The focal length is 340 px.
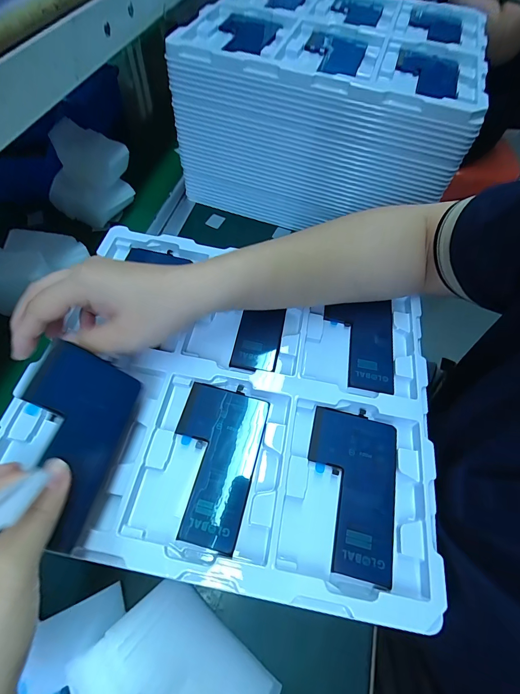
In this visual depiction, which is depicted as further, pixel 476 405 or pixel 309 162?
pixel 309 162

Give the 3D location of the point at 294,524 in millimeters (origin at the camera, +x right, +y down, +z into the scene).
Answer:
(24, 124, 236)

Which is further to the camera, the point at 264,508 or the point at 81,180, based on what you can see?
the point at 81,180

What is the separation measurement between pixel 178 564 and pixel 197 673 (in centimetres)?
8.5

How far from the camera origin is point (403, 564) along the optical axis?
0.225 meters

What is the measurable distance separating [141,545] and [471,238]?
31.4cm

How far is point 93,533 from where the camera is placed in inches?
8.45

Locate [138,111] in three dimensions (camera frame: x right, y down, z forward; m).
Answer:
(-0.354, -0.686, 0.982)

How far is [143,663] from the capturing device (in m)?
0.214

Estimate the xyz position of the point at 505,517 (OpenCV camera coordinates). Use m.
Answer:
(0.140, 0.098, 0.193)

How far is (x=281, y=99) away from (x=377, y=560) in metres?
0.412

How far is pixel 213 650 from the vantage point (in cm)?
23.9

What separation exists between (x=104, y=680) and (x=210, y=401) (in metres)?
0.180

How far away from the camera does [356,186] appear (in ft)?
1.298

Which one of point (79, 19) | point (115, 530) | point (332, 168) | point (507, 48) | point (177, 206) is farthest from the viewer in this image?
point (507, 48)

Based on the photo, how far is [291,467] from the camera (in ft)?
0.807

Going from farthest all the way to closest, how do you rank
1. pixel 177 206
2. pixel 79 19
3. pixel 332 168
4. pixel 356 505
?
pixel 177 206 > pixel 332 168 > pixel 79 19 > pixel 356 505

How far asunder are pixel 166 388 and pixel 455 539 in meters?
0.230

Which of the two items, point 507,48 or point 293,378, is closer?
point 293,378

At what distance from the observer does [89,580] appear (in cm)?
23.7

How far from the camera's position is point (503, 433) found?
0.211 meters

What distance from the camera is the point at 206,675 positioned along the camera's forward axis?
0.745ft

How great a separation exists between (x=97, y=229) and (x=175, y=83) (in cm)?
19.7
